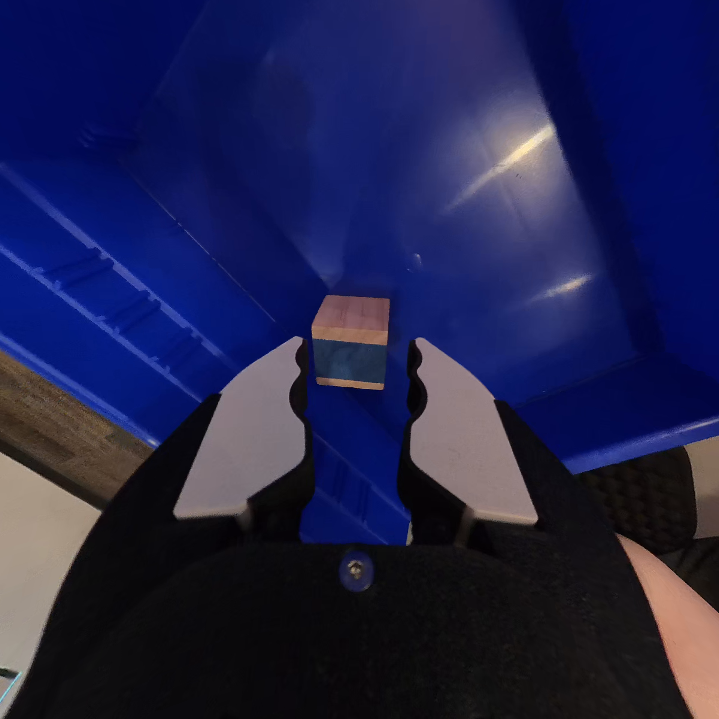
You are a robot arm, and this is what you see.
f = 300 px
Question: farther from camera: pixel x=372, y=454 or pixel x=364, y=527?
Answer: pixel x=372, y=454

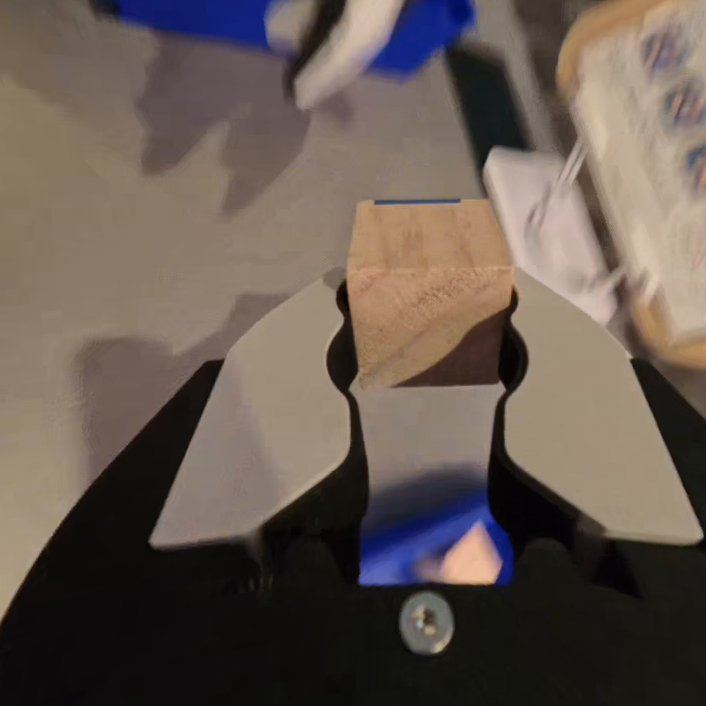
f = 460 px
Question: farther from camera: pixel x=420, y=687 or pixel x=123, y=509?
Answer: pixel x=123, y=509

